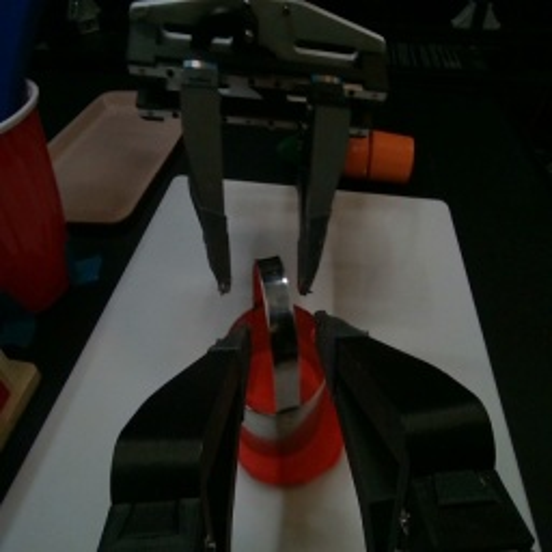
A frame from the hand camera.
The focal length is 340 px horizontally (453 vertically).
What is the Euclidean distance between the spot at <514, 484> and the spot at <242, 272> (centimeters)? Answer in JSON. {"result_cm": 19.1}
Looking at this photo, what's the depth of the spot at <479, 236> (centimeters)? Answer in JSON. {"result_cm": 27.6}
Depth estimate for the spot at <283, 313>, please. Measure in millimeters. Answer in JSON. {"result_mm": 134}
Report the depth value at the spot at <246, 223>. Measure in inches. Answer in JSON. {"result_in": 11.6}
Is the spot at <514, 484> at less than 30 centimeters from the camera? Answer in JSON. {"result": true}
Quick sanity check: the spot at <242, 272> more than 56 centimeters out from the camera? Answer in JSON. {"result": false}
